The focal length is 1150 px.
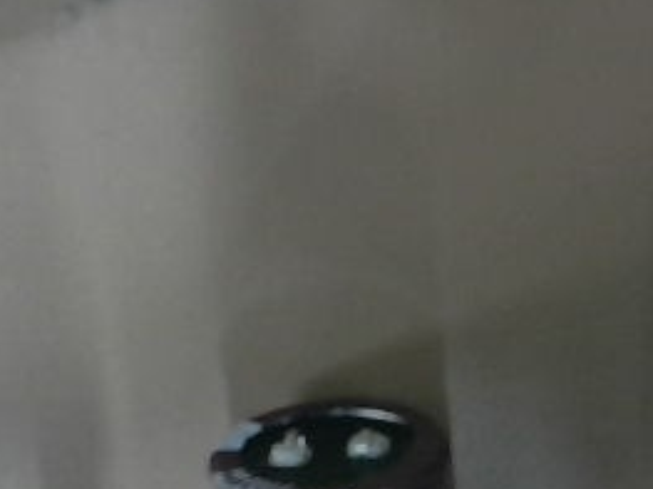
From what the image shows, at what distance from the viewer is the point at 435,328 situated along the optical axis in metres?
0.155

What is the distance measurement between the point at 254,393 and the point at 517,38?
0.059 meters

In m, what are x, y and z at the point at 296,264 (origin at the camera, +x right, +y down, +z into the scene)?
(-0.004, 0.003, 0.153)

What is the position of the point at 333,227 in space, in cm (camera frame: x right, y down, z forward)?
(0.1, -0.2, 15.2)

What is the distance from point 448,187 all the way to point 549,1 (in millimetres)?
26

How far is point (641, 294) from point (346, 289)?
38 millimetres

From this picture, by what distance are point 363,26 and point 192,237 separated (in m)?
0.036

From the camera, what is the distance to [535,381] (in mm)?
156

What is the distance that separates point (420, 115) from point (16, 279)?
0.059 m

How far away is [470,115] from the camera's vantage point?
14.7 cm

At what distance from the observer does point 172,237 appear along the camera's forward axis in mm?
153

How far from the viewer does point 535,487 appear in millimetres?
160

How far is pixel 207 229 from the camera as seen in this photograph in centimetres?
15.3

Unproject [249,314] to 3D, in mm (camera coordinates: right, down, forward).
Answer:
(-10, 9, 155)

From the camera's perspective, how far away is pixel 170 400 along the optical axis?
159 millimetres

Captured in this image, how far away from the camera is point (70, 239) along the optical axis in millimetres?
154

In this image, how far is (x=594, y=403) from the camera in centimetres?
15.6

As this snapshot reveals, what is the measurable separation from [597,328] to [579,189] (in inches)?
0.75
